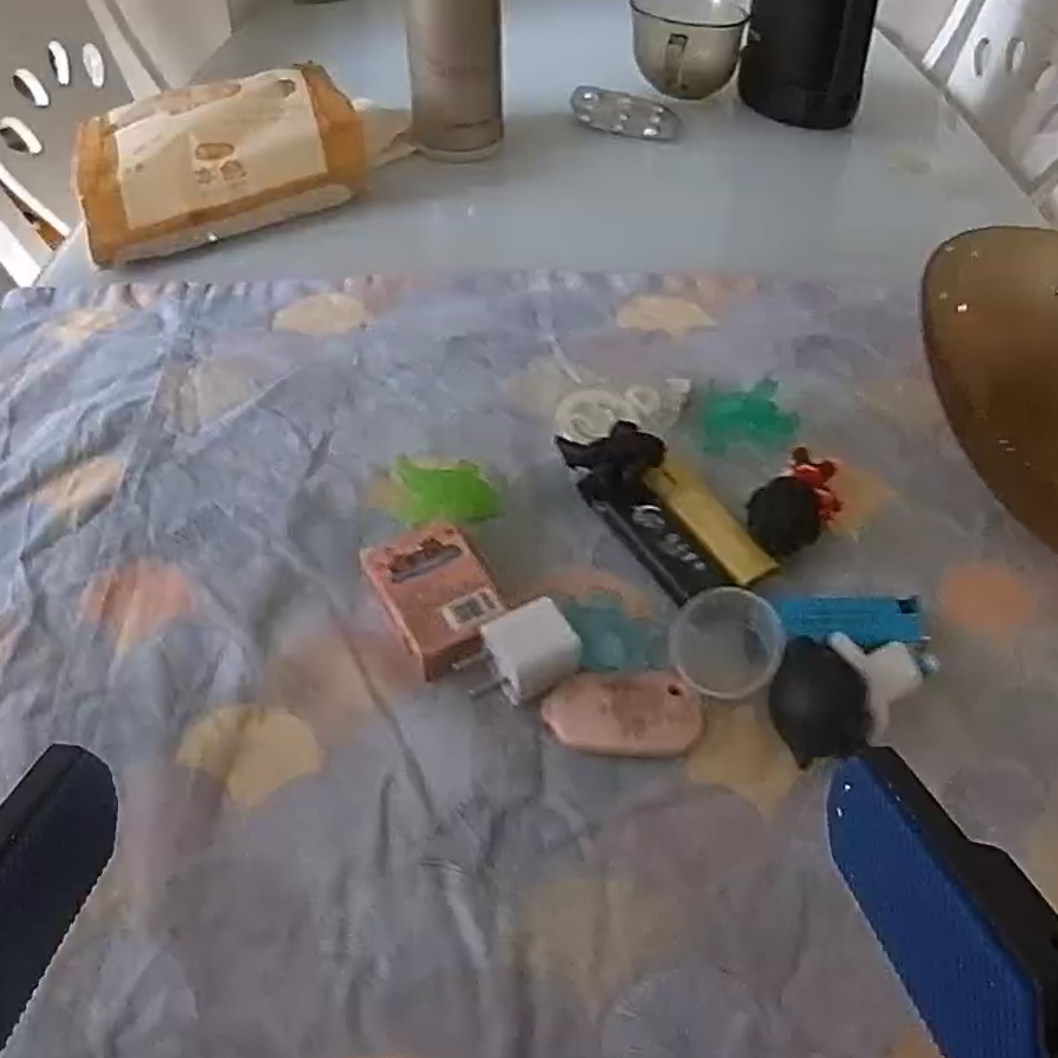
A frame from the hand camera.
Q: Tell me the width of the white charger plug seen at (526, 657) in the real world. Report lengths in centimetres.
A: My estimate is 3.4cm.
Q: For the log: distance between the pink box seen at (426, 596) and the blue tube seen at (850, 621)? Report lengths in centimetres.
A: Roughly 17.2cm in a straight line.
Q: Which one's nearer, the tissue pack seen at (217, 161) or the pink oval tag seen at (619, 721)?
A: The pink oval tag is in front.
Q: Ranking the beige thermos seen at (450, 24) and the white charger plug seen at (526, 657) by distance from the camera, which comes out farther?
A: The beige thermos is further.
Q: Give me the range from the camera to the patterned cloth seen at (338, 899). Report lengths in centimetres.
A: 27.0cm or so.
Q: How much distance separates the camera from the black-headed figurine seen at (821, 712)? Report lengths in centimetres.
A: Roughly 28.0cm.
